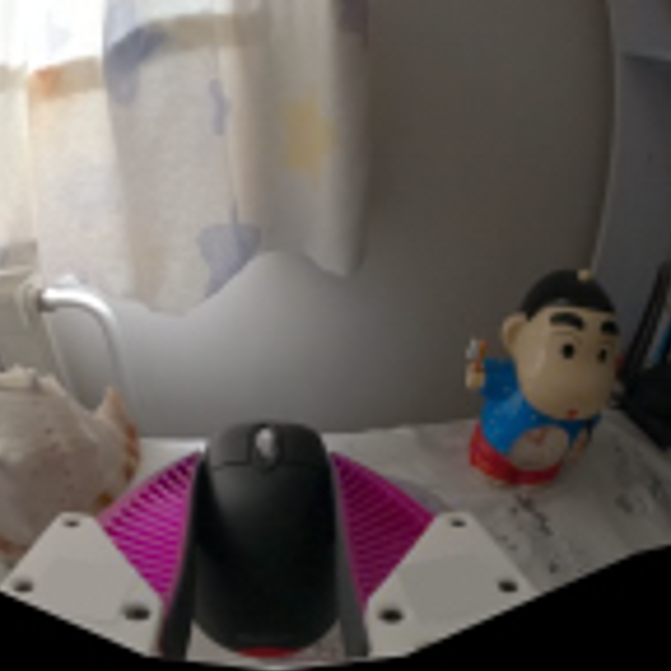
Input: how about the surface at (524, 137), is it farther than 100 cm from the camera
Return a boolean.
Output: false
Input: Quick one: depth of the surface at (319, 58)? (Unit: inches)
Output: I'd estimate 14.6 in.
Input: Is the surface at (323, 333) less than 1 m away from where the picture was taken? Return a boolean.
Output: true
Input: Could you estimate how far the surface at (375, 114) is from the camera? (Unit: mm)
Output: The camera is 484 mm from the surface at (375, 114).
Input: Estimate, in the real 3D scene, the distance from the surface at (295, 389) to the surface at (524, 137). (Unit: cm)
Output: Looks like 56.7 cm.
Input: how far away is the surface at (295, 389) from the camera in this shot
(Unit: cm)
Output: About 71.4 cm.
